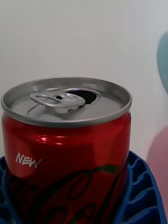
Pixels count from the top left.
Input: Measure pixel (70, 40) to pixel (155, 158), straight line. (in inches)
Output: 6.6 in
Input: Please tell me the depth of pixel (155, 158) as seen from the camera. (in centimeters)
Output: 31.3 cm
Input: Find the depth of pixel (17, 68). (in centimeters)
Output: 25.3 cm
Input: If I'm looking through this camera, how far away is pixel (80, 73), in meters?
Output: 0.295 m
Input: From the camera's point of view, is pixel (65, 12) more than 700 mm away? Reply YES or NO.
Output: NO
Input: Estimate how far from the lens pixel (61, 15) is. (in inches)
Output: 11.7 in
